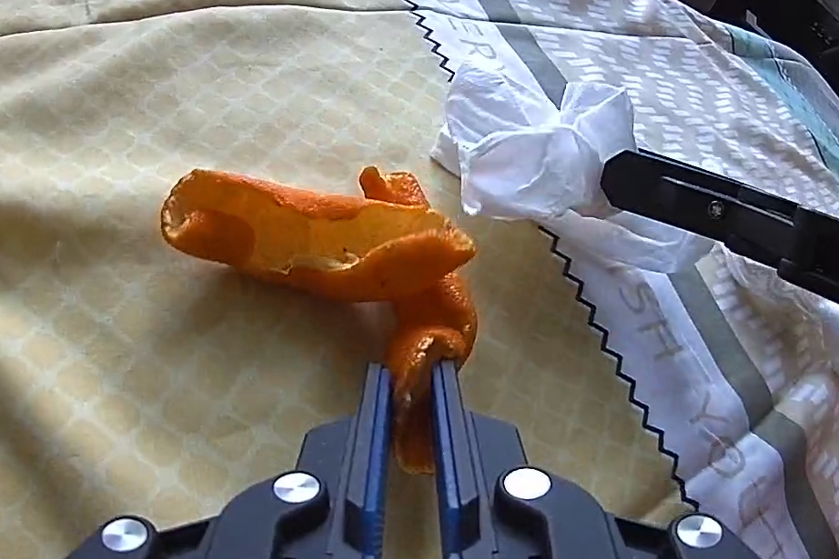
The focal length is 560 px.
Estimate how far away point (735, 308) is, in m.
0.21
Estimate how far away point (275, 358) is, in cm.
13.5
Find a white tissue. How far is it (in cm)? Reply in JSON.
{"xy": [529, 157], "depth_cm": 16.8}
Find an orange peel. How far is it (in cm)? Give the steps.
Location: (321, 244)
Endpoints: (310, 293), (321, 192)
Apparent span = √((321 - 310)² + (293 - 192)²) = 102 px
Real span ≈ 2.5 cm
Distance = focal length · real span / apparent span = 560 · 2.5 / 102 = 13.7 cm
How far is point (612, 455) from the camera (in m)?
0.15
